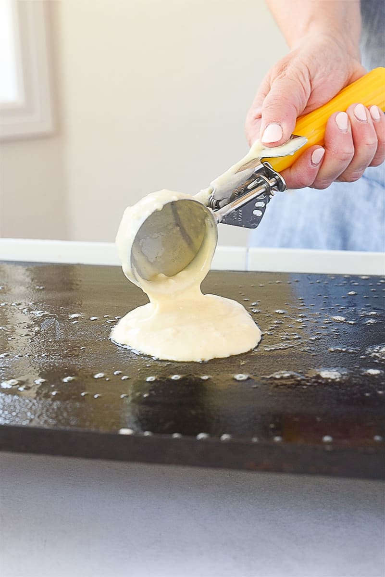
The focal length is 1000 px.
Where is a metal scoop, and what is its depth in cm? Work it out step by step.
Position in the image: (198, 218)
Endpoints: (132, 266), (305, 140)
Size in pixels = sqrt((305 - 132)^2 + (266 - 140)^2) = 214 px
Physical size ≈ 14.0 cm
Distance from the camera = focal length * physical size / size in pixels = 1000 * 14.0 / 214 = 65.4 cm
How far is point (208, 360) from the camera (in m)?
0.622
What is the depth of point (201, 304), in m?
0.674
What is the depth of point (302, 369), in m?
0.608
